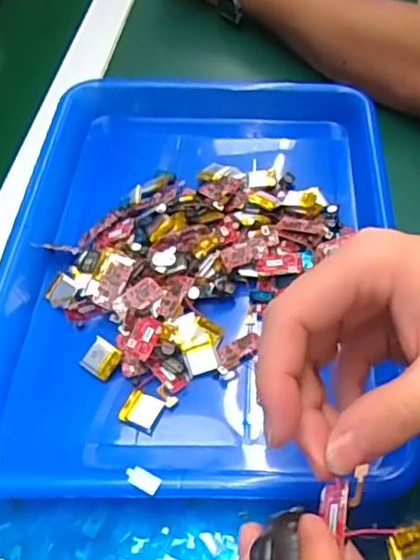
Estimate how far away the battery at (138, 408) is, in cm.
33.1
